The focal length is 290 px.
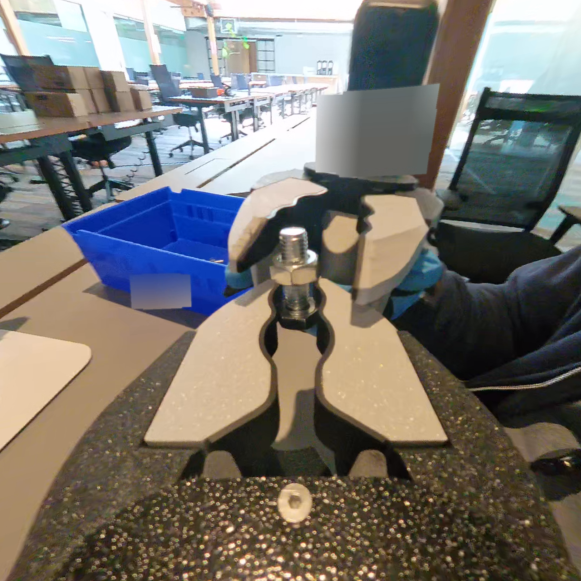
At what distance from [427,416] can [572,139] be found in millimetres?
1811

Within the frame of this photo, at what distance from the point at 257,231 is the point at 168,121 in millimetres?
3290

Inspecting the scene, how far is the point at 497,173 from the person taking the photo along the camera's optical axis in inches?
53.82

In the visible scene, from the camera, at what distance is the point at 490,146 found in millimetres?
1337

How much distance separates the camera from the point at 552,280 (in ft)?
0.98

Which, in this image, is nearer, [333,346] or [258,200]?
[333,346]

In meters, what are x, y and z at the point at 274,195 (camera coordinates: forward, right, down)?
(0.140, -0.007, -0.045)

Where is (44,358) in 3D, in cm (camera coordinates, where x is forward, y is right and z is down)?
(34.4, -28.9, 8.1)

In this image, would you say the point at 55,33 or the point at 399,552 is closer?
the point at 399,552

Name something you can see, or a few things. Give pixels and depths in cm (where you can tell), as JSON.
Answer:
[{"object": "blue bin", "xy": [148, 240]}, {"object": "black chair", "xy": [512, 173], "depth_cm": 135.4}, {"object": "silver bolt", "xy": [292, 240], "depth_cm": 9.6}, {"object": "grey table", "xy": [85, 318], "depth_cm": 40.8}, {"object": "hex nut", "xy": [294, 267], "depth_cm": 9.8}]

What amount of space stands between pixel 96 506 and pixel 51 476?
0.28 metres

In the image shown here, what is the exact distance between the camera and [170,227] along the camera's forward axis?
1.928ft

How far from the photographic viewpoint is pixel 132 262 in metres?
0.40

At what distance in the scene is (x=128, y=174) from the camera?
135.01 inches

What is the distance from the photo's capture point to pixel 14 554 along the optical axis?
0.654 feet

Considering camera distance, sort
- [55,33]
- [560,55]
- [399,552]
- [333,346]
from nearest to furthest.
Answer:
[399,552] < [333,346] < [560,55] < [55,33]

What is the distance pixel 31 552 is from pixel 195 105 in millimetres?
4599

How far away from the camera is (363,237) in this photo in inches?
4.07
